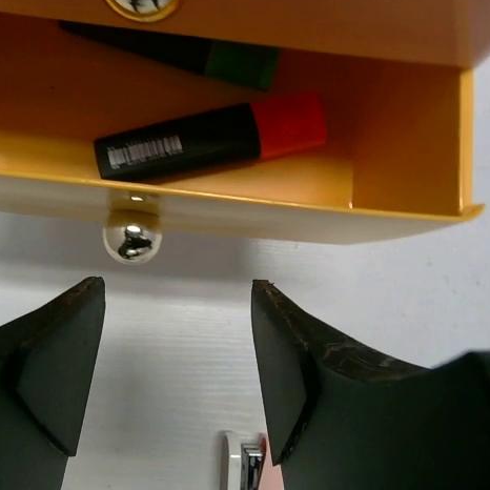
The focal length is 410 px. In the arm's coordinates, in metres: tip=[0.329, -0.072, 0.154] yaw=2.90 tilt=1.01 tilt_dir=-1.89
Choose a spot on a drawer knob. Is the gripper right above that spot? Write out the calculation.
Drawer knob: at (133, 241)
Going straight down, the gripper lands at: (161, 290)
Offset right in the image ~ -0.015 m
Offset up in the image ~ 0.017 m
Image right, in the arm's axes = (cos(yaw), sin(yaw)) = (cos(2.90), sin(2.90)) = (-0.971, 0.239)
Image up, in the arm's axes = (-sin(yaw), cos(yaw)) = (-0.239, -0.971)
Move = offset right * image right + offset up * image up = -0.015 * (-0.971, 0.239) + 0.017 * (-0.239, -0.971) = (0.011, -0.020) m
New position = tip + move = (0.329, -0.072) + (0.011, -0.020) = (0.340, -0.092) m
Length of the move = sqrt(0.011**2 + (-0.020)**2) = 0.023 m
Lined up (within 0.02 m)? 0.023 >= 0.02, so no
